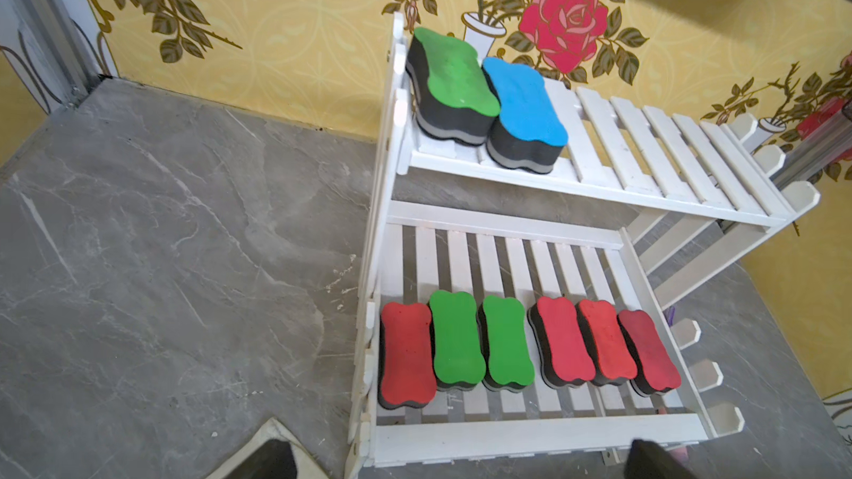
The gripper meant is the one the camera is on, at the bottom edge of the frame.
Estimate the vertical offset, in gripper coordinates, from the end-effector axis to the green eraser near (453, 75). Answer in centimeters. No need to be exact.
up: 8
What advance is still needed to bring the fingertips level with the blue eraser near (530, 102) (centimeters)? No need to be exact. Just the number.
15
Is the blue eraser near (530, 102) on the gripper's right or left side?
right
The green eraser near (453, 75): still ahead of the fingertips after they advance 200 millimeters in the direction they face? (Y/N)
N.
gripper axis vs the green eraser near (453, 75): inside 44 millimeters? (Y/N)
N.
